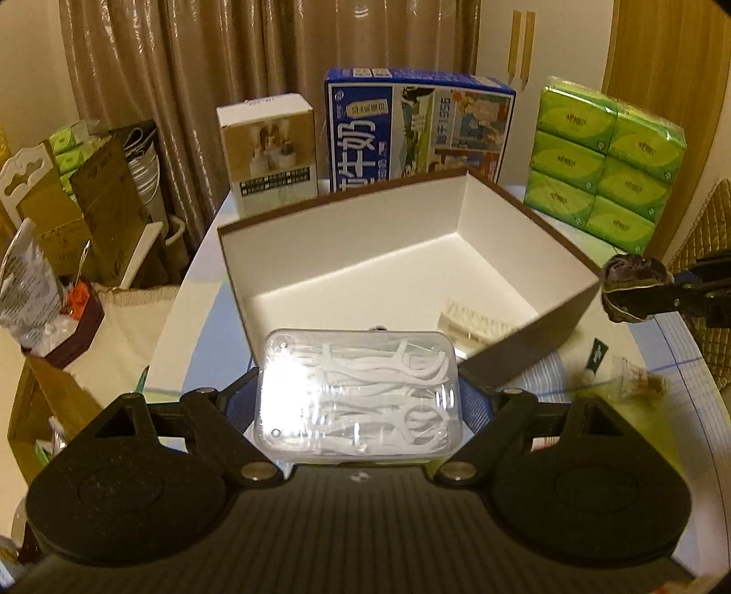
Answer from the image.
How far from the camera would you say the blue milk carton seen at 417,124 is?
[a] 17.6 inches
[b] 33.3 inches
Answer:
[a]
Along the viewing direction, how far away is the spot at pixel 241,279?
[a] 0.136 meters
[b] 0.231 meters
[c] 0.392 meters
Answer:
[c]
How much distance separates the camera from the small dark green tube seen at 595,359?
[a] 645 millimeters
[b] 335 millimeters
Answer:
[b]
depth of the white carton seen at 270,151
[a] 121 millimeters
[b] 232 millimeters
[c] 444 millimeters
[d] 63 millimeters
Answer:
[c]
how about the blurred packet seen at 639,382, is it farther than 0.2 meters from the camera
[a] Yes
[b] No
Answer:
[a]
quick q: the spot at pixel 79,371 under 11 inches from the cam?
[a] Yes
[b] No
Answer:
[b]
